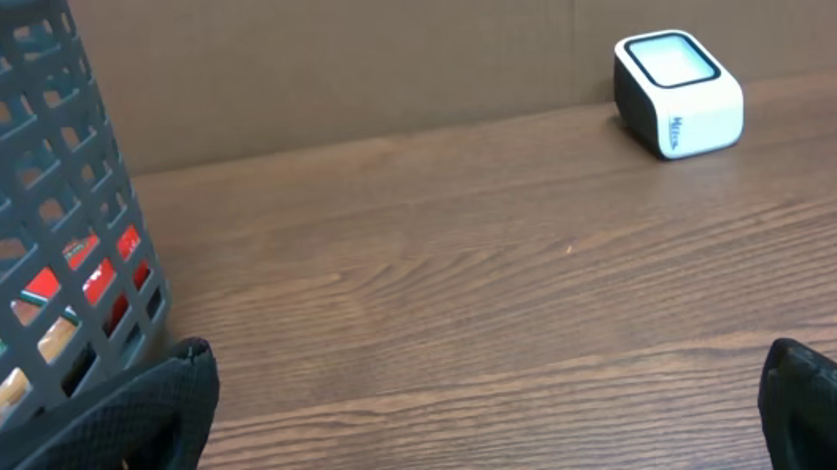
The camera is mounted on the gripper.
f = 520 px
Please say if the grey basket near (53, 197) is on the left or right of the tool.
Left, judging by the image.
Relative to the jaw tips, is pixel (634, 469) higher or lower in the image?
Pixel (634, 469) is lower in the image.
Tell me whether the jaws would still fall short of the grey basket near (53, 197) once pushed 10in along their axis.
no
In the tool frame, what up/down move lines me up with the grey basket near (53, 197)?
It's 1.4in down.
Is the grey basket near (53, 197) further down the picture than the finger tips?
No.
